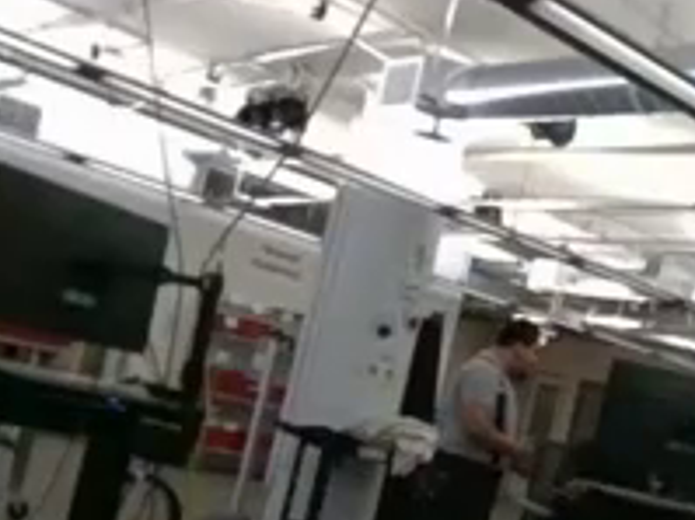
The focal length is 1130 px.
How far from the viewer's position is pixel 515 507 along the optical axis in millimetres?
4074

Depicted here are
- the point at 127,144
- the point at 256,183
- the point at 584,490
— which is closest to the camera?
the point at 584,490

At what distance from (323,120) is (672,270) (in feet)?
5.166

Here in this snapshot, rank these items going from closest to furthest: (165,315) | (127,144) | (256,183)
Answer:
1. (165,315)
2. (127,144)
3. (256,183)

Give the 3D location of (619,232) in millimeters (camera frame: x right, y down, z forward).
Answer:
(1147, -113, 4720)

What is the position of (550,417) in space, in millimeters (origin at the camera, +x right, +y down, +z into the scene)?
(768, 595, 4204)

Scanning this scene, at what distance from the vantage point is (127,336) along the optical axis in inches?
115.80

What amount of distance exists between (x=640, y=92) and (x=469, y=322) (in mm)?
1188

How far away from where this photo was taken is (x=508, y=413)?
13.638 feet

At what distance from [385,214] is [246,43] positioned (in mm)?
860

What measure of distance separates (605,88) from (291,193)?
4.398 ft

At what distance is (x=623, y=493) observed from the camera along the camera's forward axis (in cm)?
352.8

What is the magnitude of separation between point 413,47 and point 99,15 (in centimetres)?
122.3

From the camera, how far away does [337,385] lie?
4505 millimetres

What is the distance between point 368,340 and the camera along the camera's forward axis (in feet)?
14.824

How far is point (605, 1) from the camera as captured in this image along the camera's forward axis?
4.004 metres

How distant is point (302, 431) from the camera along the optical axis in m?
4.503

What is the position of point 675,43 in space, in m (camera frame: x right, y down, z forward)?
(1.140, -0.744, 3.931)

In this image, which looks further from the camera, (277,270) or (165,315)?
(277,270)

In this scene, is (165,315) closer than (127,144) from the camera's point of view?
Yes

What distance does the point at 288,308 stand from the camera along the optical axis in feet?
15.374

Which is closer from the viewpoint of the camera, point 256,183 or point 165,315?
point 165,315

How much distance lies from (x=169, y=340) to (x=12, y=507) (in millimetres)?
981
